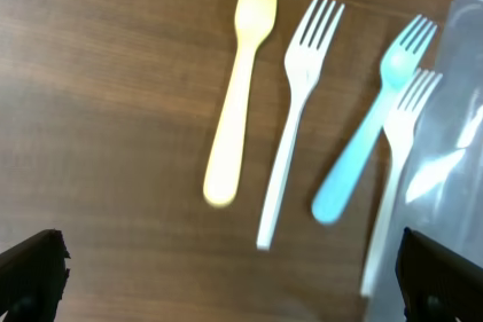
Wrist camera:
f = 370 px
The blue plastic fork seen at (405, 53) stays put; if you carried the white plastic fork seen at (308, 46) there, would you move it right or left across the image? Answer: Right
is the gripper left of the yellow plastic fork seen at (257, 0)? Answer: Yes
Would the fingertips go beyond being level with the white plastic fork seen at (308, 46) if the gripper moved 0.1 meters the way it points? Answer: No
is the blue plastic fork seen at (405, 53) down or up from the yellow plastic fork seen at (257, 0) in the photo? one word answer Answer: Down
